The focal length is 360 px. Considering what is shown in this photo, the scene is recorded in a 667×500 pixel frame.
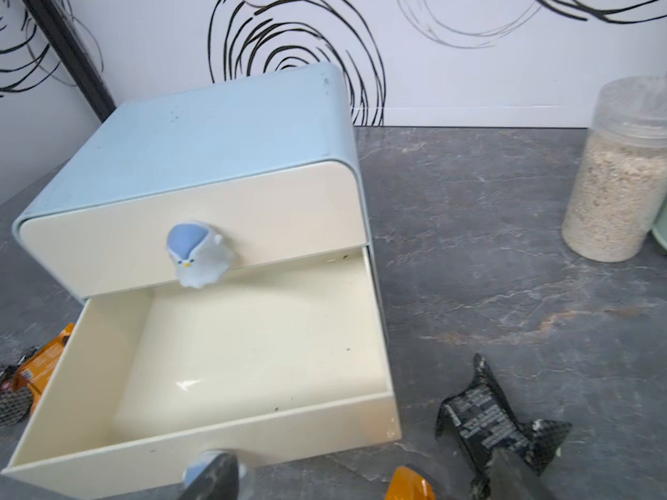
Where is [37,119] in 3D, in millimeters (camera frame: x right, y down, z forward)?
(-522, -215, 698)

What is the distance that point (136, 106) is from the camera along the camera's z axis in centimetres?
26.9

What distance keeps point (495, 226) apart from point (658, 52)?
31.1cm

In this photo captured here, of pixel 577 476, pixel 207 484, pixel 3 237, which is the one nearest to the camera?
pixel 207 484

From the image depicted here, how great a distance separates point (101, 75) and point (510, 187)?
78.9cm

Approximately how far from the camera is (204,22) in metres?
0.610

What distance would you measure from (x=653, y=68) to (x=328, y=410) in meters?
0.549

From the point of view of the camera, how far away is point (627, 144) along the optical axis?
0.231 metres

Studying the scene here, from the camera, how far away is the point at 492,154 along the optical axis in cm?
43.3

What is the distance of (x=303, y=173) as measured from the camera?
0.172 metres

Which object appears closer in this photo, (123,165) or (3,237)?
(123,165)

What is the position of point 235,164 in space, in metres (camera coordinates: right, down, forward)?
(-0.047, -0.039, 0.182)

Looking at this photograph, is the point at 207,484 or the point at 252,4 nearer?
the point at 207,484

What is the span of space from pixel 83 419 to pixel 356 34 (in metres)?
0.527

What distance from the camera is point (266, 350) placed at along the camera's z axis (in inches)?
9.12

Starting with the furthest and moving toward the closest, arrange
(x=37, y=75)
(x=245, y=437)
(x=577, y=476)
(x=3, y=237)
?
(x=37, y=75)
(x=3, y=237)
(x=577, y=476)
(x=245, y=437)

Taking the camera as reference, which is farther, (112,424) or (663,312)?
(663,312)

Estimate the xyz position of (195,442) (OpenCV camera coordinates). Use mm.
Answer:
(-59, 78, 161)

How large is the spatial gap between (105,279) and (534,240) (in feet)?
1.101

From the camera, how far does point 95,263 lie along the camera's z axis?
0.206m

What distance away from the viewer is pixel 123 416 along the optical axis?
22.5 centimetres

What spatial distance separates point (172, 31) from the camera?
2.101 ft

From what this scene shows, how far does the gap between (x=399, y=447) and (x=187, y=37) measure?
2.203ft
